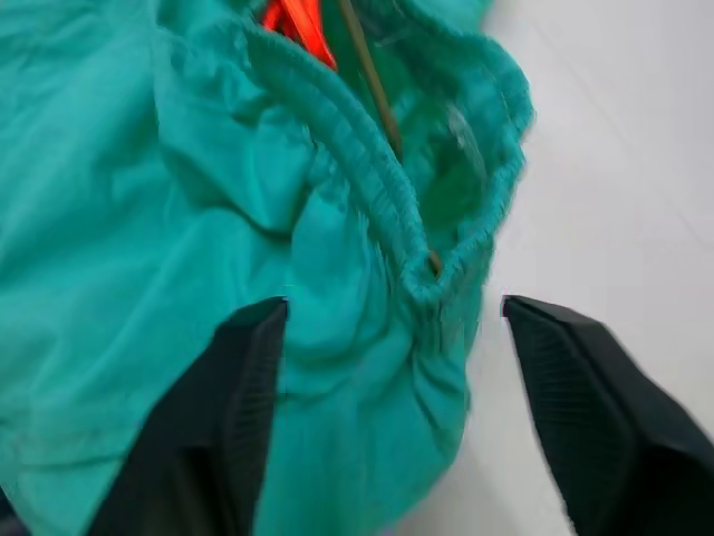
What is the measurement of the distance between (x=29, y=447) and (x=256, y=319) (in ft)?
0.391

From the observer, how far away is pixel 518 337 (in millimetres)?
99

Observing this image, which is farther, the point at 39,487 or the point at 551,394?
the point at 39,487

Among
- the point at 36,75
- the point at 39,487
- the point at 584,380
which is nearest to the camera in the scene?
the point at 584,380

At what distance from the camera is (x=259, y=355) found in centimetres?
7.5

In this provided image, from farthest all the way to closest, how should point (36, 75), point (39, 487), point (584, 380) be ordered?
point (36, 75) → point (39, 487) → point (584, 380)

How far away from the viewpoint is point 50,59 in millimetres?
206

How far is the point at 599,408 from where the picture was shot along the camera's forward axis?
0.066 meters

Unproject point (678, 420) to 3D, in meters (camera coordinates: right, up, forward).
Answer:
(0.046, -0.022, 0.061)

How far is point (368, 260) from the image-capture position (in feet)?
0.492

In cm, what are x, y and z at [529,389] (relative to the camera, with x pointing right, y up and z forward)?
(3.7, -2.6, 9.2)

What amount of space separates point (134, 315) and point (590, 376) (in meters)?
0.146

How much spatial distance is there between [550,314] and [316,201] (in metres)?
0.096

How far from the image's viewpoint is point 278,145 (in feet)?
0.552

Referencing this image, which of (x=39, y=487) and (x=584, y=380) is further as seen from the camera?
(x=39, y=487)

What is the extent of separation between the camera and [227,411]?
0.063 metres

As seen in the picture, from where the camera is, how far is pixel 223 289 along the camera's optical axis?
16.2cm

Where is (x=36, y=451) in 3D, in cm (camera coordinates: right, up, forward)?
(-10.5, -6.1, 14.4)

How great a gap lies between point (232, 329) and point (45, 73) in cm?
19.9

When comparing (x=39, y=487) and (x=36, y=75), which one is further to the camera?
(x=36, y=75)

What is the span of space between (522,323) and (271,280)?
0.312 feet

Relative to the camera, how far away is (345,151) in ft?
0.490
